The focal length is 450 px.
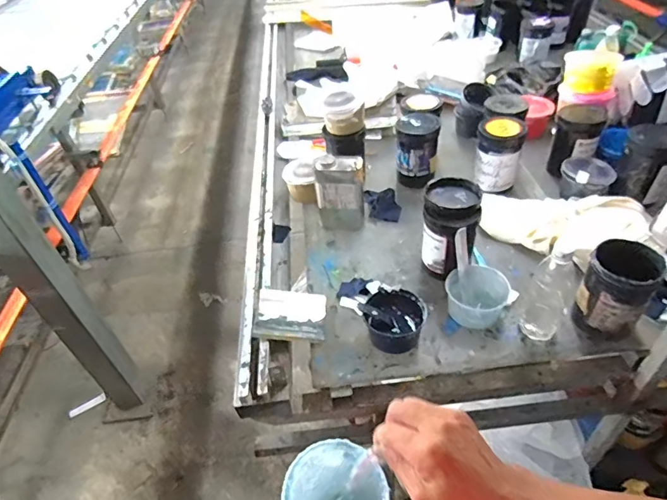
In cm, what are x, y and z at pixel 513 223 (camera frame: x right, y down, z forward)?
(40.2, -6.0, 101.3)

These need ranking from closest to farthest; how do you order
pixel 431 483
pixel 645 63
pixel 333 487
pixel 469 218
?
pixel 431 483
pixel 333 487
pixel 469 218
pixel 645 63

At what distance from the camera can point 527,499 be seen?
1.256ft

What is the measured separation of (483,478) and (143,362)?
1650 millimetres

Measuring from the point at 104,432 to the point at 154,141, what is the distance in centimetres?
169.3

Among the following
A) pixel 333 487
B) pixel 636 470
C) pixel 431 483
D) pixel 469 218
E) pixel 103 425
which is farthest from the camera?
pixel 103 425

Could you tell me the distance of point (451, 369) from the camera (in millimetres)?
794

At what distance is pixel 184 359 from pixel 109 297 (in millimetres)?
492

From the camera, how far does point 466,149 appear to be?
1285 millimetres

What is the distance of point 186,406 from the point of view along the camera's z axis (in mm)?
1656

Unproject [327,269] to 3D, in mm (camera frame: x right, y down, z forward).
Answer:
(-13, 44, 1002)

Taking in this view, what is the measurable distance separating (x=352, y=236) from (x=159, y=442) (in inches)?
42.05

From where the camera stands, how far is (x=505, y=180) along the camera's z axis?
1.106 metres

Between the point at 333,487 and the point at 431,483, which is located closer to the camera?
the point at 431,483

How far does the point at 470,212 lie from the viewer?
869 mm

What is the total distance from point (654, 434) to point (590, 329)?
558 mm

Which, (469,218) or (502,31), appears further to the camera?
(502,31)

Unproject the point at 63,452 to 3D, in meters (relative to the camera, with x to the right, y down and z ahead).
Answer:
(-0.936, 0.703, 1.569)

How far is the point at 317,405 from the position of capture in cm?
83.5

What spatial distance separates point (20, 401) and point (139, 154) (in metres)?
1.469

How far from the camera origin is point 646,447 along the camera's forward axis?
3.801 ft

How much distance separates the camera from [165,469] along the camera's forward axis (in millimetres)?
1499

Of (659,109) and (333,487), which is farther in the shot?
(659,109)
